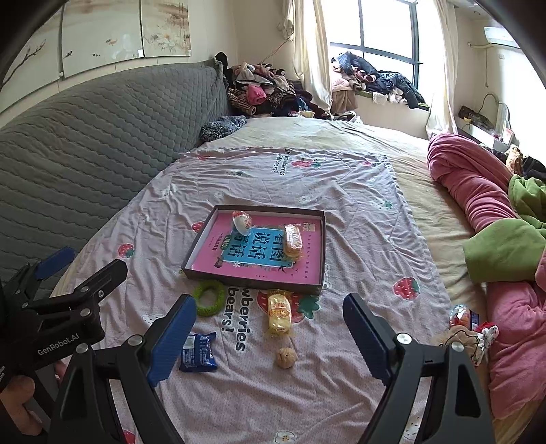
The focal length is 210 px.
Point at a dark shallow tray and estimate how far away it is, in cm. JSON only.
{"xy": [254, 277], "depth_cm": 44.1}
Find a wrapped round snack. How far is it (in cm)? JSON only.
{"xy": [241, 221], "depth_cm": 50.4}
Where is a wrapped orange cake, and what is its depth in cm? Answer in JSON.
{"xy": [293, 240], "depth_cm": 47.2}
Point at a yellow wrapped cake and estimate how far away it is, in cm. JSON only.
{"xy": [279, 313], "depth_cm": 35.2}
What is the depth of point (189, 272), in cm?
43.7
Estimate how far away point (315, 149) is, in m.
0.921
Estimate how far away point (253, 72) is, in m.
1.566
